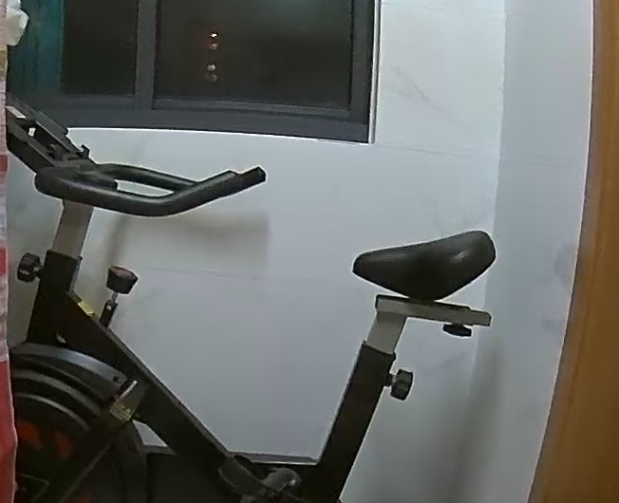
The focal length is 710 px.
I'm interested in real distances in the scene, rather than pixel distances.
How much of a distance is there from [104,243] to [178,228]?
0.553 ft

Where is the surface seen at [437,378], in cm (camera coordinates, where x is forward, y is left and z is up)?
(152.4, -28.3, -26.6)

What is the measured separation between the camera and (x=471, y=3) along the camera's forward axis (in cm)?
143.4

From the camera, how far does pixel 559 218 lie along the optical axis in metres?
1.127

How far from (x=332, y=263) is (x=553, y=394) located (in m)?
0.646

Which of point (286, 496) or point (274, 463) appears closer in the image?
point (286, 496)

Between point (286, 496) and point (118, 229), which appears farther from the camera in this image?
point (118, 229)

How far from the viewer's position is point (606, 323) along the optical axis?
2.909 ft

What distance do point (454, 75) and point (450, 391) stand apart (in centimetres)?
67.4

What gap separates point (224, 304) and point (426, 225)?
1.522ft

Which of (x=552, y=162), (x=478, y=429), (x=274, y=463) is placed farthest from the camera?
(x=478, y=429)

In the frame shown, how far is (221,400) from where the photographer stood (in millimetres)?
1523

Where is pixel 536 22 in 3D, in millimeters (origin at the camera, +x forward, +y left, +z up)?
(1222, -429, 431)

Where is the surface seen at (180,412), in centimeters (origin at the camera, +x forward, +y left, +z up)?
(125.2, 23.2, -29.1)

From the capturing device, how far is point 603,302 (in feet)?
2.901

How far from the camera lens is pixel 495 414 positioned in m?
1.340

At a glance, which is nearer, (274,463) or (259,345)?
(274,463)

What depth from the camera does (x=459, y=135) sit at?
1.475m

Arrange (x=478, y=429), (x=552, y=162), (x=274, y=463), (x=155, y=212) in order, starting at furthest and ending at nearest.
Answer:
(x=478, y=429) → (x=274, y=463) → (x=552, y=162) → (x=155, y=212)

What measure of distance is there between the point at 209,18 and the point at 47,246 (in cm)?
66.8

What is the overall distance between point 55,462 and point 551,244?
3.231ft

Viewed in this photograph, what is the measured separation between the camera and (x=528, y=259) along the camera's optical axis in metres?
1.264

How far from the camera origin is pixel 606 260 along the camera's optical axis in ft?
2.880
